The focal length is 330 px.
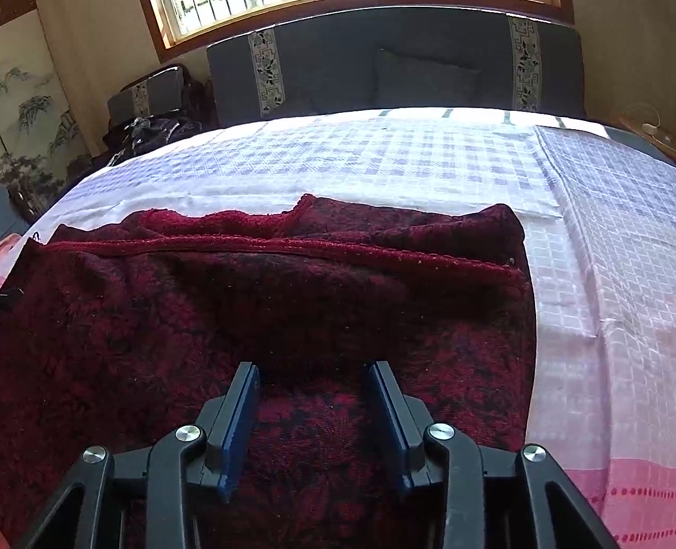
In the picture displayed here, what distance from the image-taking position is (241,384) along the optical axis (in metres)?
0.098

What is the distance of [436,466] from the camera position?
67 mm

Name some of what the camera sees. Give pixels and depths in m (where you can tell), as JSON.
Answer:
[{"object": "pale checked bedspread", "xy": [631, 273]}, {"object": "garment", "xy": [236, 331], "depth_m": 0.136}]

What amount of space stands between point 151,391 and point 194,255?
0.070 meters

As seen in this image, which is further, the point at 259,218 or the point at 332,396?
the point at 259,218

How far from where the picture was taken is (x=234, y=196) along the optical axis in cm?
32.9

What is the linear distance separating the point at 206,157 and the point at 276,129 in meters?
0.121

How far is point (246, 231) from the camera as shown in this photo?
235 mm

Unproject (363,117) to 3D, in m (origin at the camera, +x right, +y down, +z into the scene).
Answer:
(0.043, -0.245, 0.470)

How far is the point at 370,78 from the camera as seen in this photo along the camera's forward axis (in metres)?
1.049

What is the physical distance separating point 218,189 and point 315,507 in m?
0.345

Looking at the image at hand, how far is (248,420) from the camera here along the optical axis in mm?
90

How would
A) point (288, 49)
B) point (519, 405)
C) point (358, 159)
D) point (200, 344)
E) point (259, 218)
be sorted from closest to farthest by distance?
point (519, 405)
point (200, 344)
point (259, 218)
point (358, 159)
point (288, 49)

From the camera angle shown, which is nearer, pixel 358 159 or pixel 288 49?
pixel 358 159

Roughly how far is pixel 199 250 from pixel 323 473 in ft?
0.391

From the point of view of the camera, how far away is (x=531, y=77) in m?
0.871

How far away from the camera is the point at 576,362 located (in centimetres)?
13.5

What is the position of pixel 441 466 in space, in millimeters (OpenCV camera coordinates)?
(26, 46, 66)
